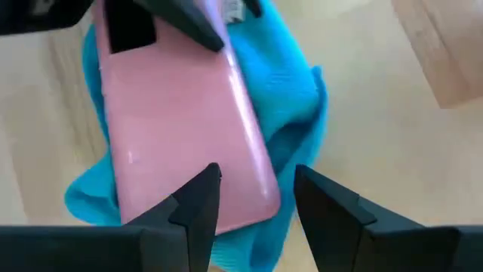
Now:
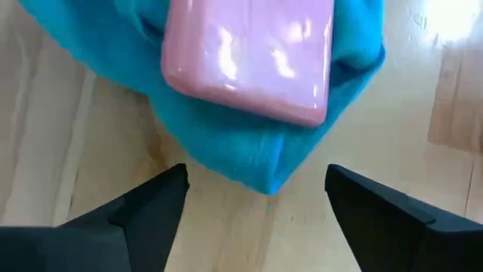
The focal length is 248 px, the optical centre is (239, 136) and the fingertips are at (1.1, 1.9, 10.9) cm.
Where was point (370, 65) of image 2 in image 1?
[317, 108]
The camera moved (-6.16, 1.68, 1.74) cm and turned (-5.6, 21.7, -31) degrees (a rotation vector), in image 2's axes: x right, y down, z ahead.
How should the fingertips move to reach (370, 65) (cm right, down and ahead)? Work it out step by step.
Match in image 1: (317, 108)
Lens distortion: small
Without the rotation = (317, 108) rotated by (5.6, -21.7, 31) degrees = (235, 104)
Parallax in x = 235 - 370 = -135 px
Pixels from centre = 235 - 239 = -4 px
Depth = (focal length * move right - pixels from centre * move ahead) / parallax = (248 * (-6.16) - (-4) * 1.74) / (-135) = (-1527.68 - (-6.96)) / (-135) = -1520.72 / (-135) = 11.3 cm
Right of the camera = (x - centre x) * depth / focal length = (370 - 239) * 11.3 / 248 = 6.0 cm
Down from the camera = (y - centre y) * depth / focal length = (65 - 136) * 11.3 / 248 = -3.2 cm
From the fingertips = (right, down, depth) - fingertips = (6.0, -3.2, 11.3) - (1.1, 1.9, 10.9) = (4.9, -5.1, 0.4) cm
Is that point where the fingertips would close? no
